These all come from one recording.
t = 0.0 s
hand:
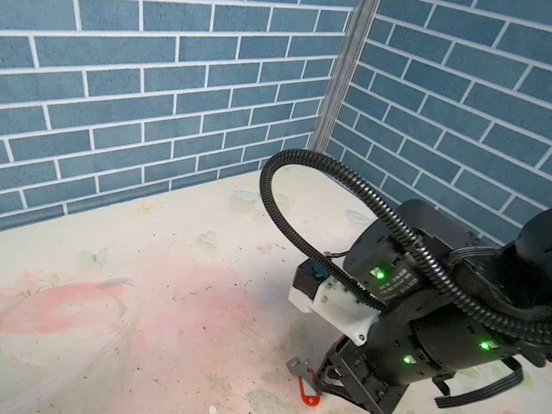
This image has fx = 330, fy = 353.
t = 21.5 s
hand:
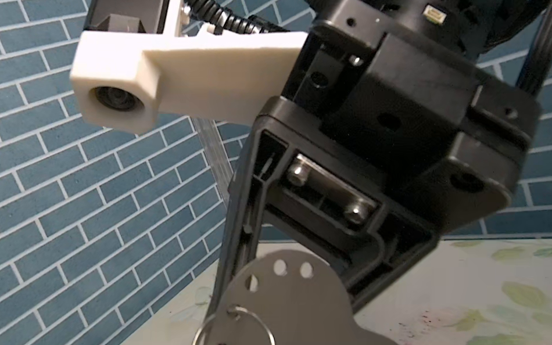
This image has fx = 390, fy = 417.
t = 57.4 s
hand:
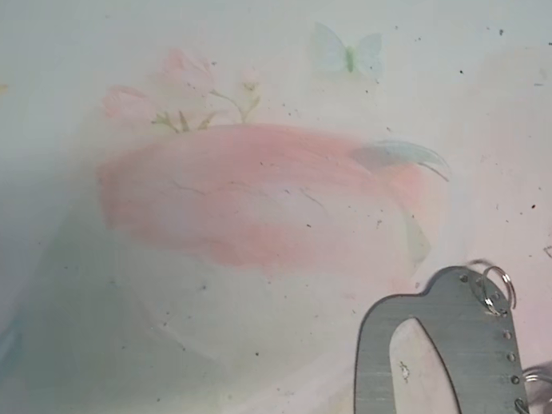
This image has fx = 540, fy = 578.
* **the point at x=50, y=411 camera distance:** 205mm
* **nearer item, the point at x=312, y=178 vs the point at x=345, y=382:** the point at x=345, y=382
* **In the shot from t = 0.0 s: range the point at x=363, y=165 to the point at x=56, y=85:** 681mm
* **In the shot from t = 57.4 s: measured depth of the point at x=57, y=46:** 279mm
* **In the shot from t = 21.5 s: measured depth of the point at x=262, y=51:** 142mm
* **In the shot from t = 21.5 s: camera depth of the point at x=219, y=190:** 926mm
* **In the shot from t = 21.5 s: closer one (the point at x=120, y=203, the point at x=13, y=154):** the point at x=13, y=154
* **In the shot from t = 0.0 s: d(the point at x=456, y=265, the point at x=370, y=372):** 128mm
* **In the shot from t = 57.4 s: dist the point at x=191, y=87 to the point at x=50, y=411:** 161mm
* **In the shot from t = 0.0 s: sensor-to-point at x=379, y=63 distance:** 811mm
